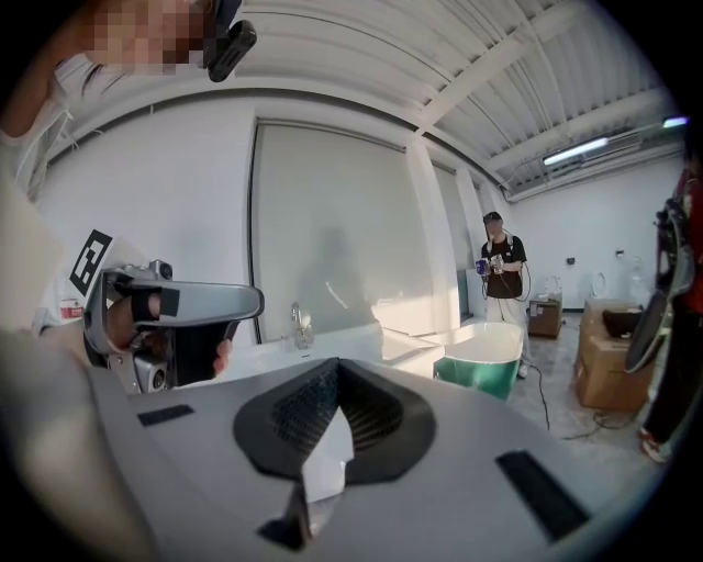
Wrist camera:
What's the distance from my viewpoint to pixel 476,295?
Answer:
Approximately 1.78 metres
Which has the larger depth value, pixel 254,148 or pixel 409,215?
Answer:
Pixel 409,215
Find the distance between pixel 355,167 and the camera.
Answer:
Approximately 1.21 metres
Find the depth of pixel 480,288.
Answer:
Approximately 1.73 metres
Quick check: how far is pixel 254,148 from pixel 476,295?
Answer:
Approximately 2.71 metres
How far off is pixel 486,370 from whoever took this picture?
Answer:
Approximately 0.53 metres
